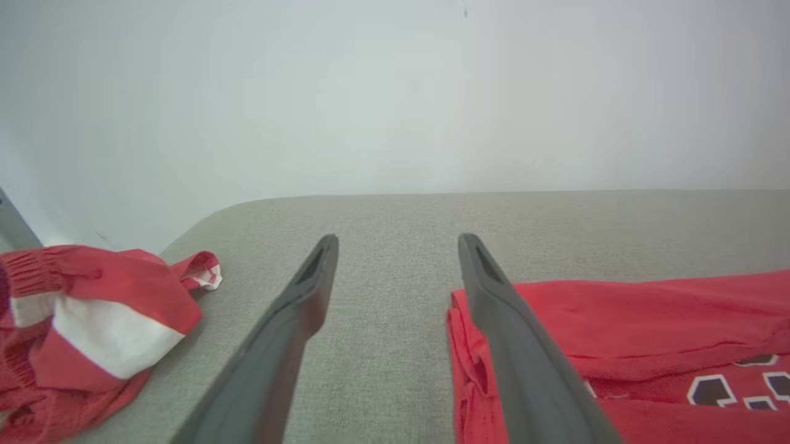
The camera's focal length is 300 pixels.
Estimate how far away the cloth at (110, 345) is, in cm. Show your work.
True size ≈ 10.8 cm
Edge pixels: (110, 251), (110, 414)
Size in the image = 414 - 251 = 163 px
Depth = focal length * true size / size in the image = 300 * 10.8 / 163 = 19.9 cm
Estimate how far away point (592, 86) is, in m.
0.511
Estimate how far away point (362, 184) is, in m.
0.620
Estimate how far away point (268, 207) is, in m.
0.454
